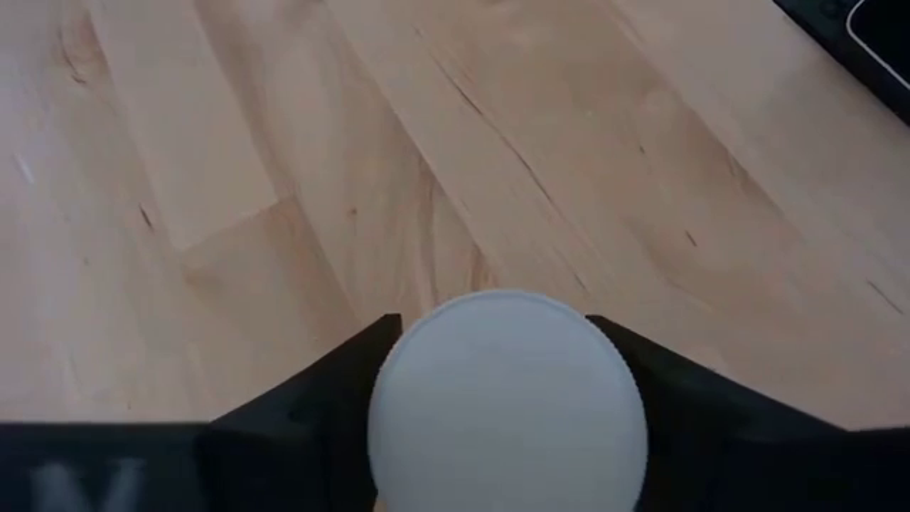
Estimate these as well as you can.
Input: What is the distance that the fingertips are from the white cap at (509,434)? I need it in centimetres.
Output: 4.1
